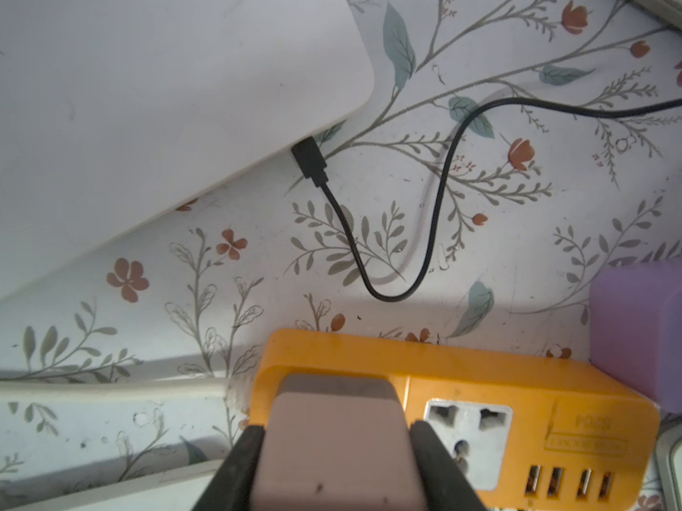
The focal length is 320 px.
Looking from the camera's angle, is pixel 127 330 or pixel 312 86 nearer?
pixel 312 86

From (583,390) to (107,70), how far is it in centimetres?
19.6

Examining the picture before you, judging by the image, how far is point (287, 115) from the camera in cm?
11.3

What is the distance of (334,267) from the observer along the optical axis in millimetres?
132

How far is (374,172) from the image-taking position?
0.418 ft

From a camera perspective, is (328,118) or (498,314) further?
(498,314)

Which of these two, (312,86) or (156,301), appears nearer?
(312,86)

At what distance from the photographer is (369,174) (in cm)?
12.7

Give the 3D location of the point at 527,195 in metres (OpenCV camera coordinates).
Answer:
(0.077, -0.023, 0.130)

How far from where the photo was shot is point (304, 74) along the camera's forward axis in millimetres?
111

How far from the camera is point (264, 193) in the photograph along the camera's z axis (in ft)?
0.418

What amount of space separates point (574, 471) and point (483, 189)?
105mm

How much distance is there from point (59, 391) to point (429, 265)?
16.3 centimetres

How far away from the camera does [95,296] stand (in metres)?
0.131

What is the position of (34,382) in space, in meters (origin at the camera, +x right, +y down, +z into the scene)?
(-0.130, 0.051, 0.137)

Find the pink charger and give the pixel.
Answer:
[335, 470]

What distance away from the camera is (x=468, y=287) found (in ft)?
0.442

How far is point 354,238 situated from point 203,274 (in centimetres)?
6.3
